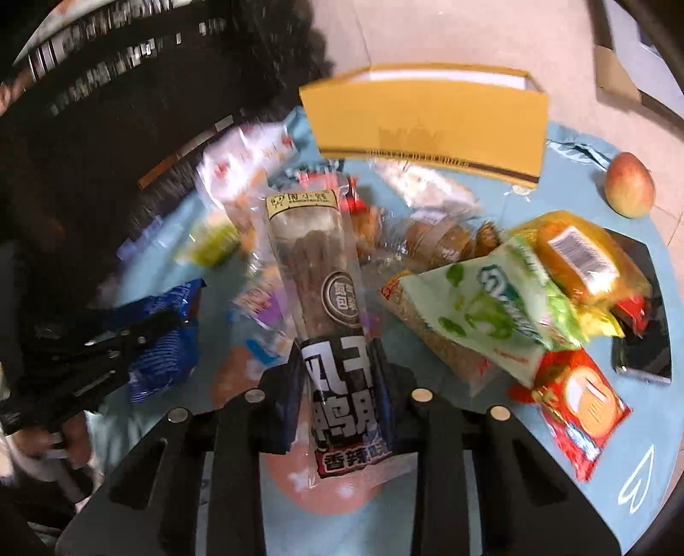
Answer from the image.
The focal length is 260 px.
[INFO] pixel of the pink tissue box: not in this picture
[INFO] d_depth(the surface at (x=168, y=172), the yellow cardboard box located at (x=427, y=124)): 0.101 m
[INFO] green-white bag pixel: (x=483, y=316)
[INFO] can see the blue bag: yes
